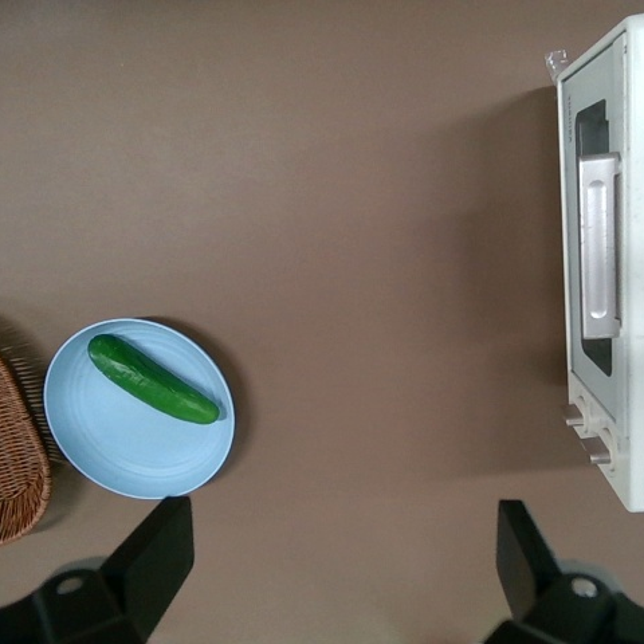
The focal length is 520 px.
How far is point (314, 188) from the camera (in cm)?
55.4
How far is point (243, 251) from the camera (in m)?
0.573
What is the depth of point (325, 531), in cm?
65.6
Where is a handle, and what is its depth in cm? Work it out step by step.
Position in the image: (597, 171)
Edge pixels: (599, 154), (599, 338)
Apparent span = 338 - 154 = 184 px
Real span ≈ 13.2 cm
Distance from the camera = focal length × real span / apparent span = 520 × 13.2 / 184 = 37.3 cm
